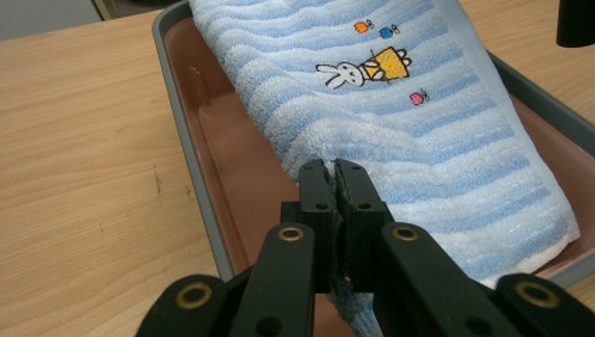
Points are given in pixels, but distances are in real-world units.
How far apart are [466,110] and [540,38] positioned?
0.992 ft

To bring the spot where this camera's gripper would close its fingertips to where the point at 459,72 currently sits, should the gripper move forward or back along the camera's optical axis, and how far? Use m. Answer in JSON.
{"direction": "forward", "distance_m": 0.067}

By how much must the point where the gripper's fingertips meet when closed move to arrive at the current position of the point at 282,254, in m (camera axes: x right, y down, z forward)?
(-0.013, 0.011, -0.050)

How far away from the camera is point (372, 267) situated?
3.09 inches

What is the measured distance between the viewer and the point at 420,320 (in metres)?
0.05

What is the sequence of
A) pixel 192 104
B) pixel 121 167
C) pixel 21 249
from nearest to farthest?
pixel 21 249 < pixel 121 167 < pixel 192 104

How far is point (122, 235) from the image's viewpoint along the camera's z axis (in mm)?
213

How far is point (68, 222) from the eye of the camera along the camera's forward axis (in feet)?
0.72

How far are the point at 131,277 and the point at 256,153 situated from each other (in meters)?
0.12

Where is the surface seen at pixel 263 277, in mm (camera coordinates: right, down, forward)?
(-7, 21, 58)

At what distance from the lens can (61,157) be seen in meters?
0.26

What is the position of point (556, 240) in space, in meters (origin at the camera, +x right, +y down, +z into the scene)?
(0.124, 0.035, 0.145)

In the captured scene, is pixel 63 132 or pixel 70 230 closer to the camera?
pixel 70 230

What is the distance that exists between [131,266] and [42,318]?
0.174ft

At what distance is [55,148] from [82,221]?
87 millimetres

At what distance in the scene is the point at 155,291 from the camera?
0.19 m

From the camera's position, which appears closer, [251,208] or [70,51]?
[251,208]

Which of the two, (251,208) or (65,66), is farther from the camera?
(65,66)

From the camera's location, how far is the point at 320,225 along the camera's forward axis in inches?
3.09

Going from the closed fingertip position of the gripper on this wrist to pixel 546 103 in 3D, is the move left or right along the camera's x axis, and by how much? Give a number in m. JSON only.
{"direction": "right", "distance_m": 0.129}

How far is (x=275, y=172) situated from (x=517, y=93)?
0.17 m

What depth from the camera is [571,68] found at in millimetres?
332

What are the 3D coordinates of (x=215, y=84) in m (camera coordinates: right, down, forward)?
(-0.077, -0.078, 0.285)

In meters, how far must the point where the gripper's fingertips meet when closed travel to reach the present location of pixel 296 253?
0.05

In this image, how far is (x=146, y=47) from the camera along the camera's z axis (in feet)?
1.16

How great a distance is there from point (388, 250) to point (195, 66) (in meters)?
0.25

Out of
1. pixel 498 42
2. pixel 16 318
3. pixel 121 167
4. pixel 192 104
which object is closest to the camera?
pixel 16 318
